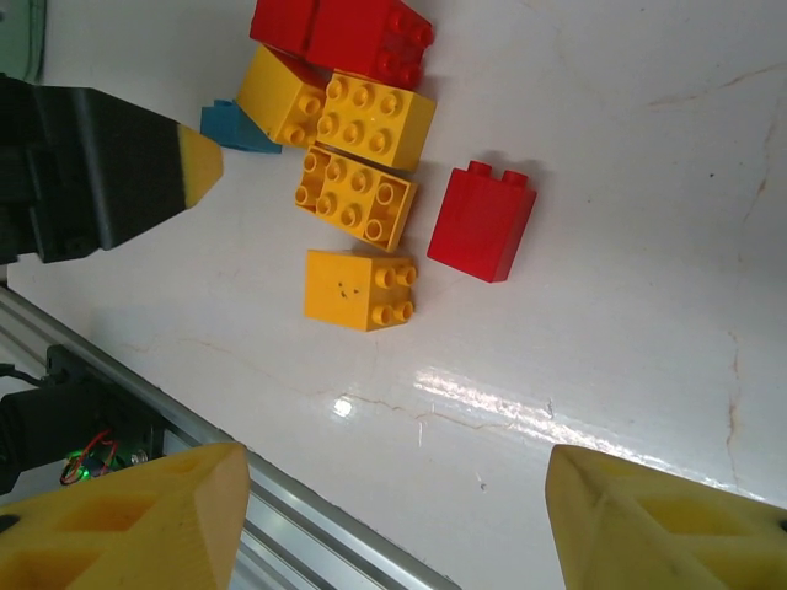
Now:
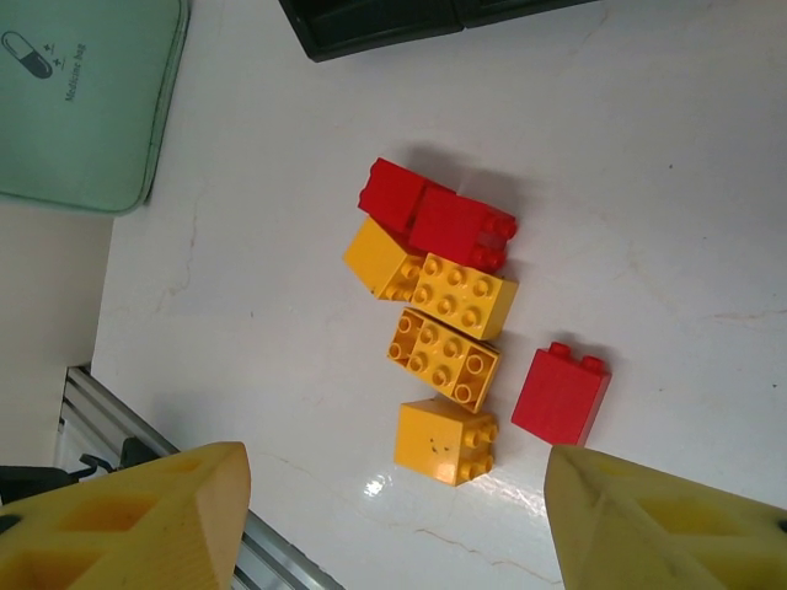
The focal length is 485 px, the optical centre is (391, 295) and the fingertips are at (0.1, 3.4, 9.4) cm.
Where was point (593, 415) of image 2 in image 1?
[516, 241]
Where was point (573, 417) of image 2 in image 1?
[495, 245]
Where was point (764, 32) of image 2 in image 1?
out of view
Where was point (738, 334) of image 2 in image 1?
[676, 122]
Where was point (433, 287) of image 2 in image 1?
[339, 114]
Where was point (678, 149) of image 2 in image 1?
out of view
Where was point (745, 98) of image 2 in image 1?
out of view
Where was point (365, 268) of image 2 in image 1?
[259, 108]
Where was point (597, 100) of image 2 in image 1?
out of view
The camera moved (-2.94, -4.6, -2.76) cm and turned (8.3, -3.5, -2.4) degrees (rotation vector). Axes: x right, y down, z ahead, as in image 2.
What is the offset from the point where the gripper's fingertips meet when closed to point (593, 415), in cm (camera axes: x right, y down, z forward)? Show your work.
In image 1: (516, 241)
Lens distortion: small
Without the rotation = (516, 241) rotated by (-8.3, 3.5, 2.4) degrees = (548, 317)
Disparity in y = 317 − 415 = -98 px
Pixels from centre = 317 − 295 = 22 px
Depth = (focal length × move down − pixels from centre × move ahead) ÷ disparity = (485 × (-4.6) − 22 × (-2.76)) ÷ (-98) = (-2231 − (-60.72)) ÷ (-98) = -2170.28 ÷ (-98) = 22.1 cm
Right of the camera = (x − centre x) × depth ÷ focal length = (593 − 391) × 22.1 ÷ 485 = 9.2 cm
Down from the camera = (y − centre y) × depth ÷ focal length = (415 − 295) × 22.1 ÷ 485 = 5.5 cm
From the fingertips = (right, down, depth) − fingertips = (9.2, 5.5, 22.1) − (0.1, 3.4, 9.4) = (9.1, 2.1, 12.7) cm
Is that point where the fingertips would close? no
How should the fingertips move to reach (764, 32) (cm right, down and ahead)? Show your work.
In image 1: out of view, so can't triangulate
Estimated depth ≈ 19.0 cm
Right of the camera ≈ 14.8 cm
Down from the camera ≈ -10.4 cm
From the fingertips = (right, down, depth) − fingertips = (14.8, -10.4, 19.0) − (0.1, 3.4, 9.4) = (14.7, -13.8, 9.6) cm
Is that point where the fingertips would close? no
